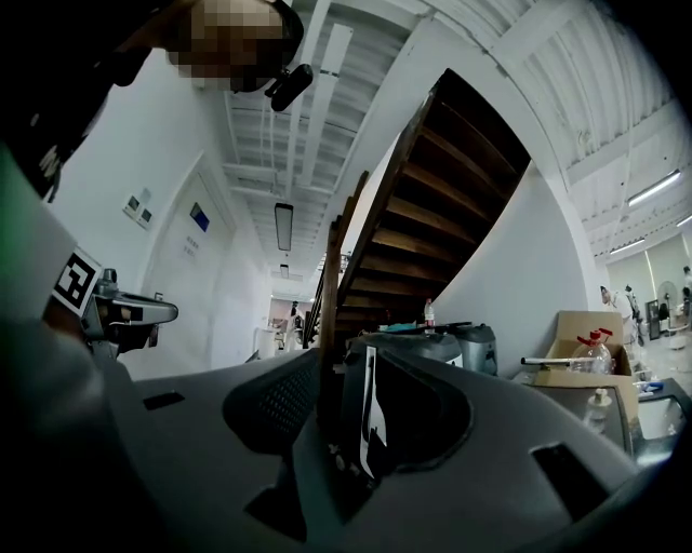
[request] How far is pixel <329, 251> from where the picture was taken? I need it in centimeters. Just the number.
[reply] 191.3
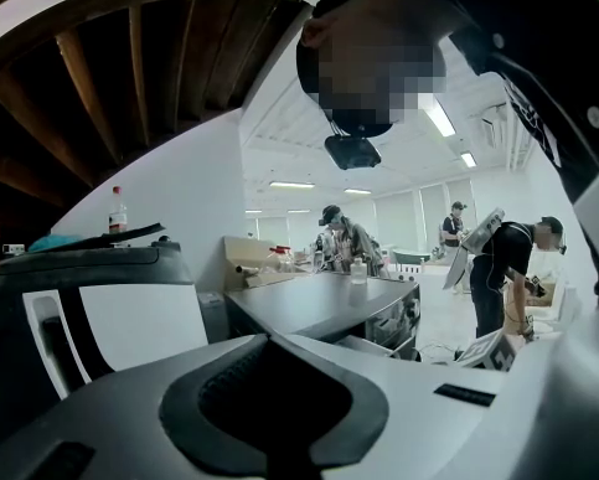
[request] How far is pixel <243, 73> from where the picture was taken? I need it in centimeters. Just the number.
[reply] 126.8
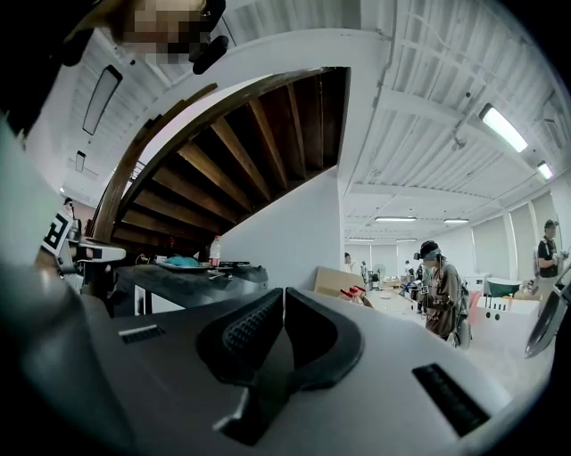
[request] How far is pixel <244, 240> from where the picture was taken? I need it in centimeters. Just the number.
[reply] 171.8
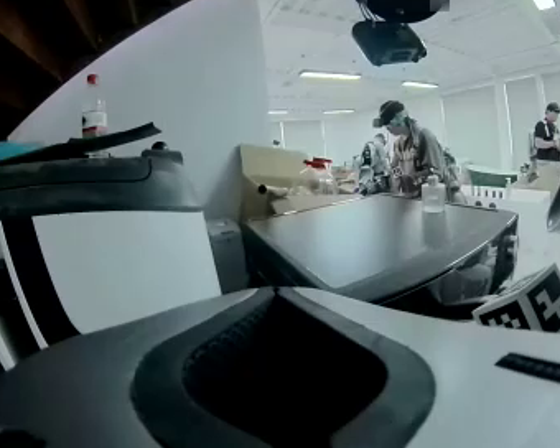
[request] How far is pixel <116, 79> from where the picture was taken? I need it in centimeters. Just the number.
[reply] 112.7
